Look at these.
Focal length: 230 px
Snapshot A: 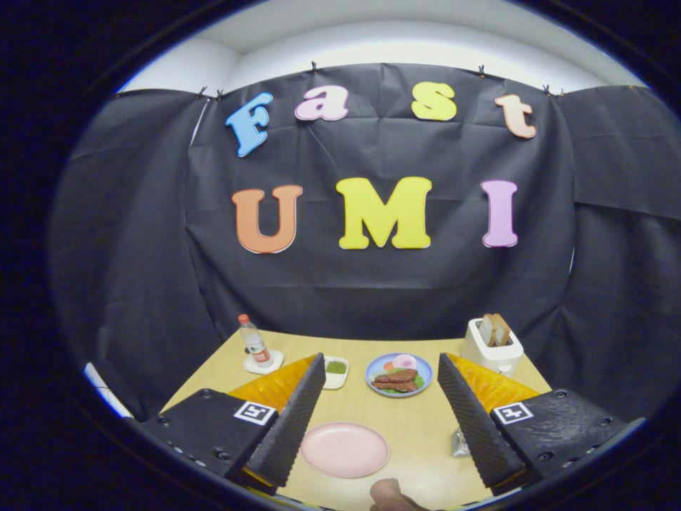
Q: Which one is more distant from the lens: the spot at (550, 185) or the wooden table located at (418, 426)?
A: The spot at (550, 185).
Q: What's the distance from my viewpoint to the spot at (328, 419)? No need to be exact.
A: 0.43 m.
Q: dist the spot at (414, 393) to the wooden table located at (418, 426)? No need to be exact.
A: 0.12 m.
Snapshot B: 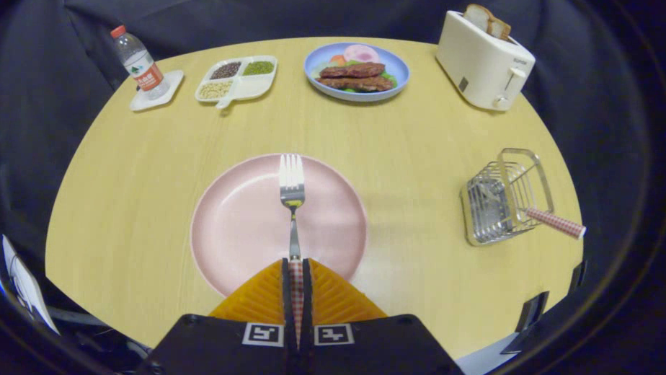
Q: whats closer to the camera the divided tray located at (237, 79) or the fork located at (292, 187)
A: The fork.
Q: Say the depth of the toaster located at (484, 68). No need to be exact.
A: 0.29 m.
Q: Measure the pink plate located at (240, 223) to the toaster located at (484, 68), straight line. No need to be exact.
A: 0.47 m.
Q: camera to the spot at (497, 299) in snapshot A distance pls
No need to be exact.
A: 0.79 m.
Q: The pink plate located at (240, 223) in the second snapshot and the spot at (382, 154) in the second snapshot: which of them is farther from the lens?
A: The spot at (382, 154) in the second snapshot.
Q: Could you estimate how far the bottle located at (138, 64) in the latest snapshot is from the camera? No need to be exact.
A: 0.26 m.
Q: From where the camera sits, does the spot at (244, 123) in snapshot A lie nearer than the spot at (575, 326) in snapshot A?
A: No.
